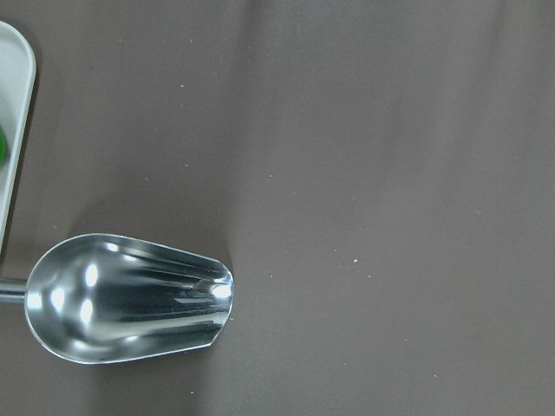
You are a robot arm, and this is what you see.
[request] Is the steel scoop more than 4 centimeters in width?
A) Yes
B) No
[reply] A
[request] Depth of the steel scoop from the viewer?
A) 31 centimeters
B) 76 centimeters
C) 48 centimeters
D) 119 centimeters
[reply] A
